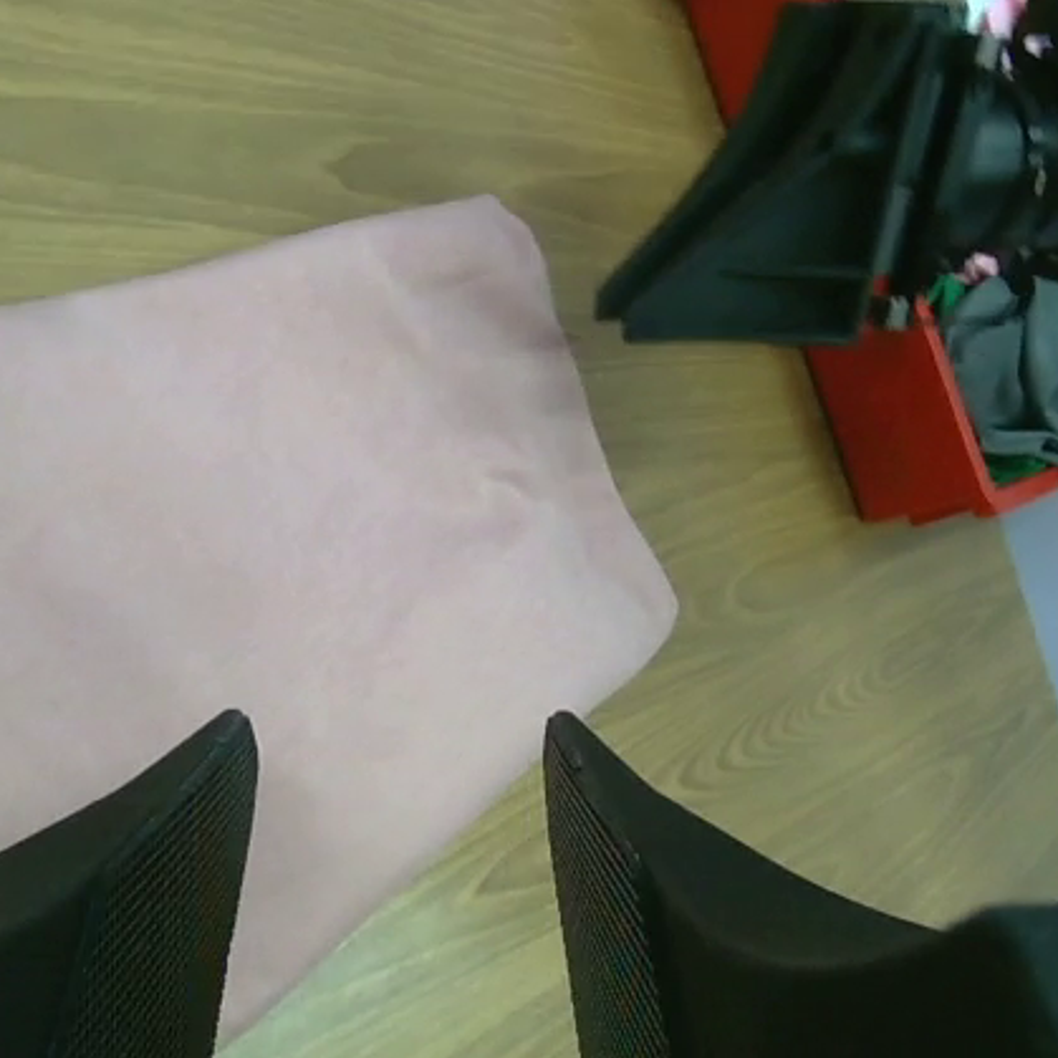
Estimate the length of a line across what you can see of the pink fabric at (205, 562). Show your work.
True span ~ 20.2 cm
Edges: (100, 292), (348, 930)
Apparent span = sqrt((348 - 100)**2 + (930 - 292)**2) = 685 px
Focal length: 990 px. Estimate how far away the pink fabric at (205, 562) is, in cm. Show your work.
Depth = focal length * true span / apparent span = 990 * 20.2 / 685 = 29.2 cm
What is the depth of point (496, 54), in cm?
47.4
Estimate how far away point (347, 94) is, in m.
0.403
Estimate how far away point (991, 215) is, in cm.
33.1
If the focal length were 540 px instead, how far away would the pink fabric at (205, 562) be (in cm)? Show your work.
Depth = focal length * true span / apparent span = 540 * 20.2 / 685 = 15.9 cm
